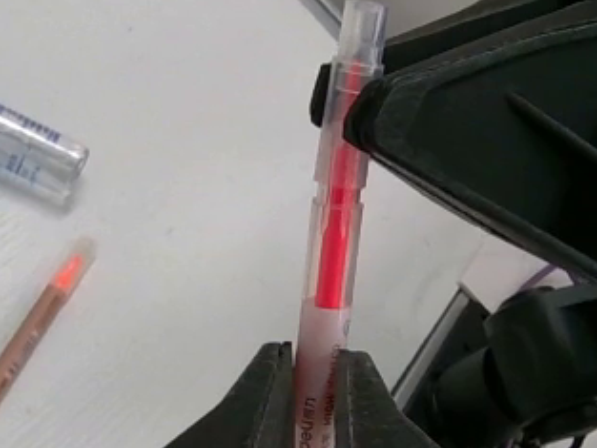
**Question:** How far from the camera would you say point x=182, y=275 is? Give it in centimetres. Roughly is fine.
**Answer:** 46 centimetres

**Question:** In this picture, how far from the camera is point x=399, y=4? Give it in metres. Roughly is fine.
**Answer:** 0.71 metres

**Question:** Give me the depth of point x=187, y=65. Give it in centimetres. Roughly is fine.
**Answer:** 56 centimetres

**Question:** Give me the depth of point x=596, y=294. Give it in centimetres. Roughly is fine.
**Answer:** 42 centimetres

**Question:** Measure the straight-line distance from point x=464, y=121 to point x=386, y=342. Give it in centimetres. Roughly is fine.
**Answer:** 39 centimetres

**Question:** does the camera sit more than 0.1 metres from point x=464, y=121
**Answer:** yes

